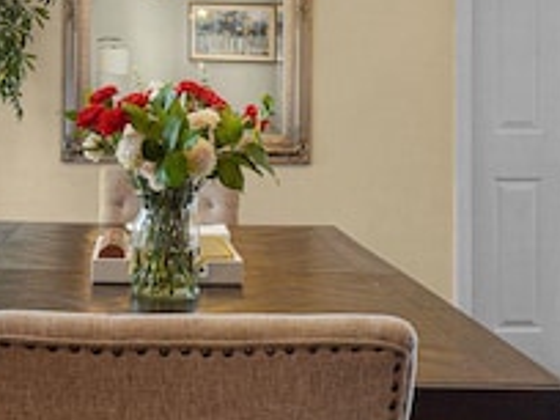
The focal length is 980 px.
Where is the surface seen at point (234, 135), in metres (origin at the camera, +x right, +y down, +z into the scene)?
(-0.09, -0.14, 1.84)

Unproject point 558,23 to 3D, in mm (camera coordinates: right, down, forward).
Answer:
(1126, -768, 4086)

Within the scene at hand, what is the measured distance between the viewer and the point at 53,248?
243 cm

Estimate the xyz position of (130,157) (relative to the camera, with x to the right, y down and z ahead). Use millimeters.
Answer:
(-273, -95, 1763)

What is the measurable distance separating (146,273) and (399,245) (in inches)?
89.4

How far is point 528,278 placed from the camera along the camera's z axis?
418 cm

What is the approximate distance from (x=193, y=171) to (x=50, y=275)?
49cm

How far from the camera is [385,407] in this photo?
1.10 meters

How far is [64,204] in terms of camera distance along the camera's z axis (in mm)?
3828

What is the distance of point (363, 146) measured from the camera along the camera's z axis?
3930mm

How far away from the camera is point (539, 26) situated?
4.08 metres

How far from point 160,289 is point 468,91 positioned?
2404 mm

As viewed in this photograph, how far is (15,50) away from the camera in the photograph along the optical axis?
3.33 m

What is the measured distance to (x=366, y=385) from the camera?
1086mm

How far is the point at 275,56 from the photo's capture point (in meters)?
3.84
